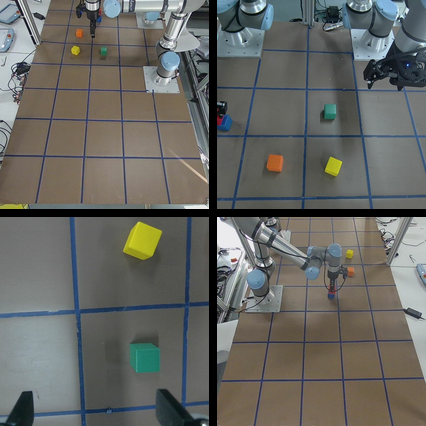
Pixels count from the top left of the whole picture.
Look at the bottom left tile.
Q1. Camera view: the green block located at x=145, y=357 left or right of the gripper? Answer in a sentence.
A1. To center on the green block located at x=145, y=357, the arm must translate right.

Q2. Camera view: the yellow block located at x=142, y=239 left or right of the gripper? Answer in a sentence.
A2. To center on the yellow block located at x=142, y=239, the arm must translate right.

Q3. How far must you still advance to be level with the green block located at x=145, y=357? Answer in a sentence.
A3. The approach-axis offset between the TCP and the green block located at x=145, y=357 is 247 mm.

Q4. How far above or below the gripper's pointing line does the yellow block located at x=142, y=239 sit in the in-hand camera? Answer in a sentence.
A4. Aligning the fingers with the yellow block located at x=142, y=239, as seen in the wrist camera, takes a vertical move of 186 mm up.

Q5. Determine the axial distance between the fingertips and the yellow block located at x=142, y=239. Answer in a sentence.
A5. Measured along the approach axis, the fingertips are short of the yellow block located at x=142, y=239 by 241 mm.

